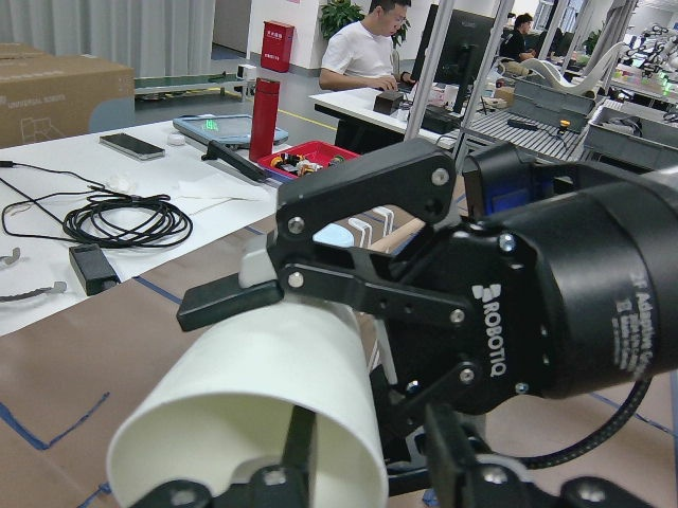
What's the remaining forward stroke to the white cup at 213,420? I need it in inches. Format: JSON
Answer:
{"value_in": 0.9}
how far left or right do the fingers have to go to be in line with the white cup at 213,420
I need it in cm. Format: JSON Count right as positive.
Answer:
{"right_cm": -6.0}
